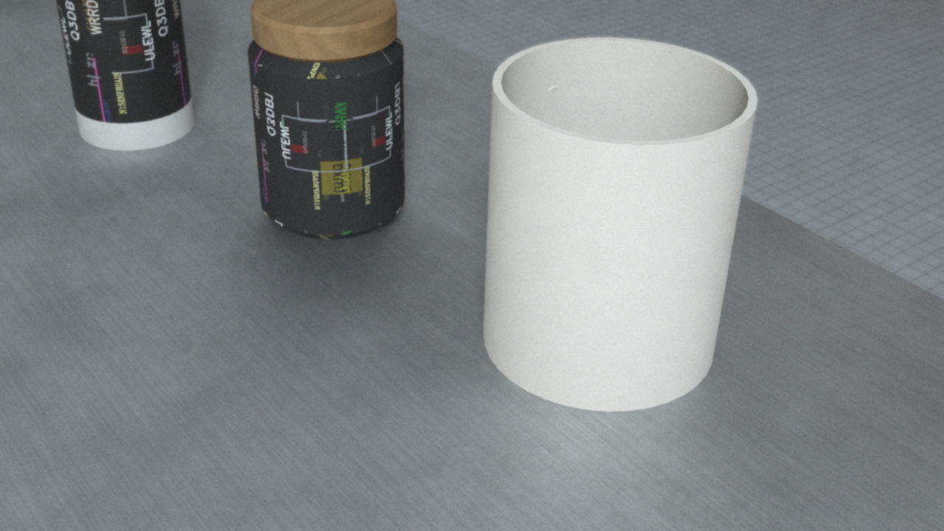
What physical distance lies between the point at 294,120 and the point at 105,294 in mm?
105

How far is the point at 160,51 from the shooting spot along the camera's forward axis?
0.56 meters

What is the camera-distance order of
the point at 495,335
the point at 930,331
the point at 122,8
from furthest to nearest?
the point at 122,8
the point at 930,331
the point at 495,335

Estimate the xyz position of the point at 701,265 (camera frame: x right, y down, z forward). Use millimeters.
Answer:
(78, 0, 388)

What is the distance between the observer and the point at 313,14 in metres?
0.46

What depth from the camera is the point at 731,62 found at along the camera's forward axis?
7.722 feet

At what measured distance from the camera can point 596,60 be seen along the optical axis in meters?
0.43

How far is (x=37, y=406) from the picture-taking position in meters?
0.41

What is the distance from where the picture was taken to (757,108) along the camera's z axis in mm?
2163

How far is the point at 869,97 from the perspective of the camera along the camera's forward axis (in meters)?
2.22

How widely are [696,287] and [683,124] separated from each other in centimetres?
7.3

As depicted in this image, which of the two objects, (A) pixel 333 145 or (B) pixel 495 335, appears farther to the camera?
(A) pixel 333 145

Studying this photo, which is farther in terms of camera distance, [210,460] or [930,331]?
[930,331]

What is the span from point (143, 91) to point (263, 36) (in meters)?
0.12

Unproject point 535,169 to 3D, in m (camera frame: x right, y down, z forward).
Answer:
(0.021, -0.031, 0.373)

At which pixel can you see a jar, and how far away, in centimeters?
(328, 114), 46.7 centimeters

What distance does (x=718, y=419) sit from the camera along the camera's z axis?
16.10 inches

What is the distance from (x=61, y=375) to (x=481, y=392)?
15.5 cm
